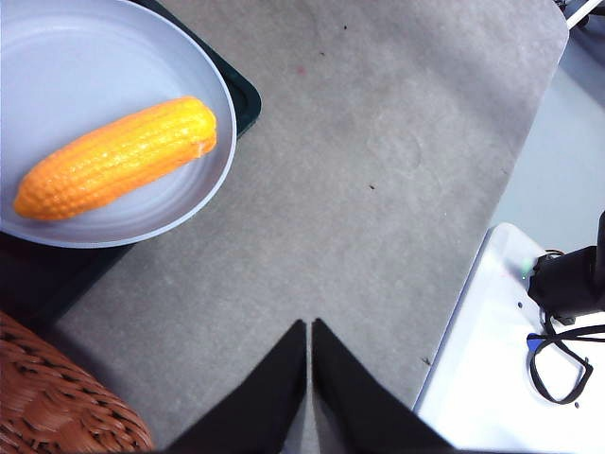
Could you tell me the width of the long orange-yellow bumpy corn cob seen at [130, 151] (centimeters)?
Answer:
approx. 4.7 centimeters
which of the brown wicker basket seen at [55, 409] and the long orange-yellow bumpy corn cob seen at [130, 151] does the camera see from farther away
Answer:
the long orange-yellow bumpy corn cob
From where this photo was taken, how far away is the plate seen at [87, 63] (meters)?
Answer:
approx. 0.333 meters
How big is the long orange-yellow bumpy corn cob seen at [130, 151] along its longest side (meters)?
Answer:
approx. 0.145 meters
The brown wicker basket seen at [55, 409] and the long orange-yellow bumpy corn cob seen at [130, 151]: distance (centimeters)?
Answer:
approx. 16.1 centimeters
